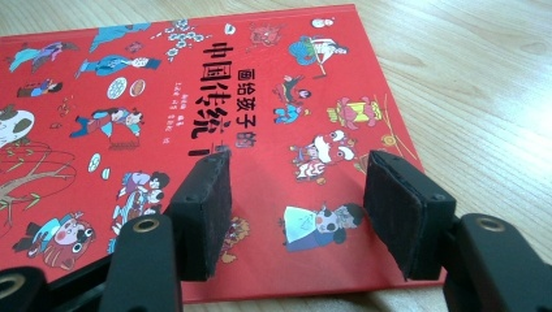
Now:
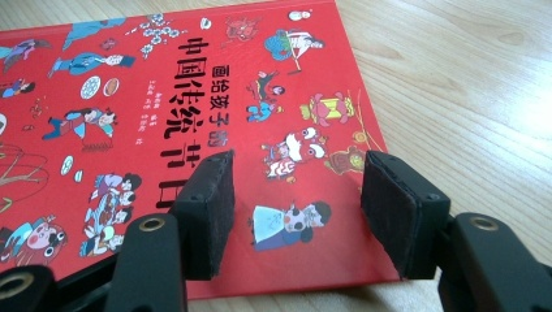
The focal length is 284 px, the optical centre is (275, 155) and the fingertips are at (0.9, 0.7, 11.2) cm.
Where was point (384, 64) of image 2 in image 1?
[407, 71]
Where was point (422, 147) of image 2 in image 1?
[450, 152]
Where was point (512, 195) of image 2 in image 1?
[546, 202]
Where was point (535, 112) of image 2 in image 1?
out of view
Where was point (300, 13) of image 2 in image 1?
[322, 21]
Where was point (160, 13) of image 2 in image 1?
[185, 19]
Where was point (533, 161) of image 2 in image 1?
out of view
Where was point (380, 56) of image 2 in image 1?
[403, 63]
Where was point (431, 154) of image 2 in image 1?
[460, 159]
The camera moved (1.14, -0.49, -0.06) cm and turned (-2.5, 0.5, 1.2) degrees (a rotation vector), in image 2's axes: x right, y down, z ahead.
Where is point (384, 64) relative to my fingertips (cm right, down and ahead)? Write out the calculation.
In image 1: (407, 71)
Lens distortion: small
With the camera's turn undone = (407, 71) rotated by (2.5, -0.5, -1.2) degrees = (404, 55)
Shift in x = 404 − 384 = 20 px
Pixels from centre = 404 − 275 = 129 px
Depth = (focal length × move right − pixels from centre × move ahead) / shift = (284 × 1.14 − 129 × (-0.06)) / 20 = (323.76 − (-7.74)) / 20 = 331.5 / 20 = 16.6 cm
Right of the camera = (x − centre x) × depth / focal length = (384 − 275) × 16.6 / 284 = 6.4 cm
Down from the camera = (y − centre y) × depth / focal length = (64 − 155) × 16.6 / 284 = -5.3 cm
Offset = (right, down, depth) − fingertips = (6.4, -5.3, 16.6) − (0.9, 0.7, 11.2) = (5.5, -6.0, 5.4) cm
Between the fingers? no
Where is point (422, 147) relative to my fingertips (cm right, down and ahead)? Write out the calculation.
In image 1: (450, 152)
Lens distortion: small
With the camera's turn undone = (450, 152) rotated by (2.5, -0.5, -1.2) degrees = (447, 136)
Shift in x = 447 − 422 = 25 px
Pixels from centre = 447 − 275 = 172 px
Depth = (focal length × move right − pixels from centre × move ahead) / shift = (284 × 1.14 − 172 × (-0.06)) / 25 = (323.76 − (-10.32)) / 25 = 334.08 / 25 = 13.4 cm
Right of the camera = (x − centre x) × depth / focal length = (422 − 275) × 13.4 / 284 = 6.9 cm
Down from the camera = (y − centre y) × depth / focal length = (147 − 155) × 13.4 / 284 = -0.4 cm
Offset = (right, down, depth) − fingertips = (6.9, -0.4, 13.4) − (0.9, 0.7, 11.2) = (6.0, -1.1, 2.2) cm
Between the fingers? no
